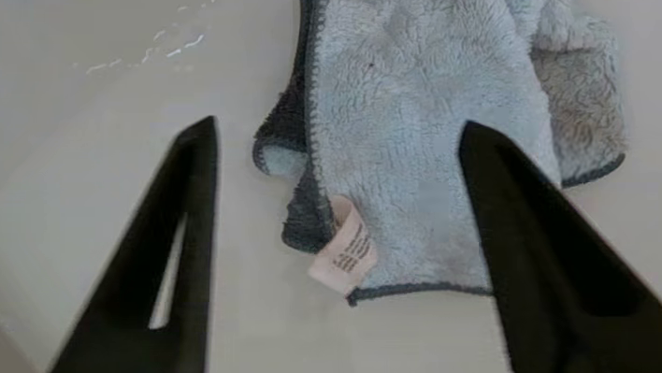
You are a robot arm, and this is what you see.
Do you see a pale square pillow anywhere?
no
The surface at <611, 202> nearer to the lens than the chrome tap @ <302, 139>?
I'd need a view that shows the chrome tap, and this one doesn't.
